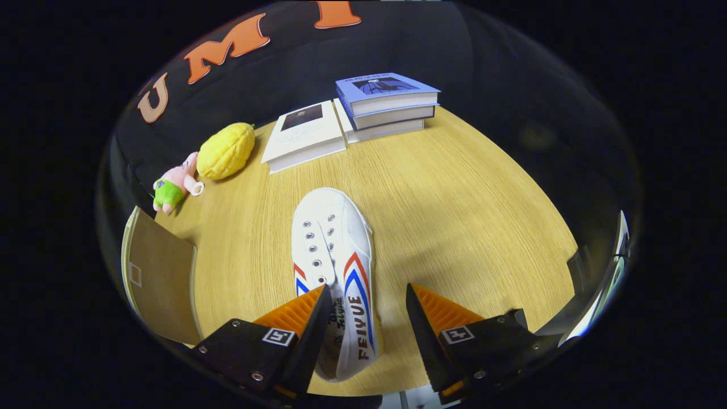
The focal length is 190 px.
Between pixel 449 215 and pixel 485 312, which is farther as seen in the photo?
pixel 449 215

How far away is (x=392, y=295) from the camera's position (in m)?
0.180

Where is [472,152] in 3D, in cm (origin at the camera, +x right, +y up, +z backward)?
(19.6, 12.8, -29.4)

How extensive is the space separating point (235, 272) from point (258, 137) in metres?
0.472

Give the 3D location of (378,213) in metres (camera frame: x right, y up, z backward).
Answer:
(0.013, -0.003, -0.245)

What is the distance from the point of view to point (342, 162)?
0.320 meters

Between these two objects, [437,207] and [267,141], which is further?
[267,141]

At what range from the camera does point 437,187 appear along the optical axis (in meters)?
0.257

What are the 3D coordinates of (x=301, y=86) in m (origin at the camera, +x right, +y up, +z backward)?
(-0.240, 0.522, -0.491)

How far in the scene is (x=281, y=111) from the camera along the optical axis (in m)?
0.556

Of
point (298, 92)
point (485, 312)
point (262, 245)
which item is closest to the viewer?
point (485, 312)

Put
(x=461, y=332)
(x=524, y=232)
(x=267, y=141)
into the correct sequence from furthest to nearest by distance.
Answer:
(x=267, y=141) > (x=524, y=232) > (x=461, y=332)

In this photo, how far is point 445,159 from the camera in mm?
291

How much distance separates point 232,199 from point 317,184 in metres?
0.199

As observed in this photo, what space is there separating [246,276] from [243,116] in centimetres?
68.5

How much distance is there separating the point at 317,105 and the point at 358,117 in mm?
279

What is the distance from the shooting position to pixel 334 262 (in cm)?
16.3

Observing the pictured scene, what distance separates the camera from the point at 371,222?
0.238m

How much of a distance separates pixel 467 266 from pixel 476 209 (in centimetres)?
9.2

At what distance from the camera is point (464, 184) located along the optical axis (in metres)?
0.253

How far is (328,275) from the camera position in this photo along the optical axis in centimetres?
15.5

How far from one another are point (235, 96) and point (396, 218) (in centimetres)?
75.4
